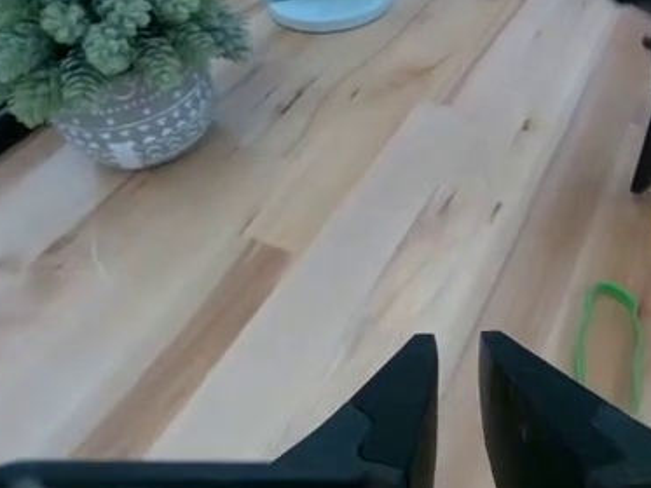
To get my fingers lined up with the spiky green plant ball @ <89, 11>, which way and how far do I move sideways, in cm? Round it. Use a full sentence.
The horizontal offset in the image from the tool tip to the spiky green plant ball @ <89, 11> is 16 centimeters to the left.
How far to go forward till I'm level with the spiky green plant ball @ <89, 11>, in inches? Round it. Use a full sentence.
Along where the gripper points, the separation between its tips and the spiky green plant ball @ <89, 11> is 8 inches.
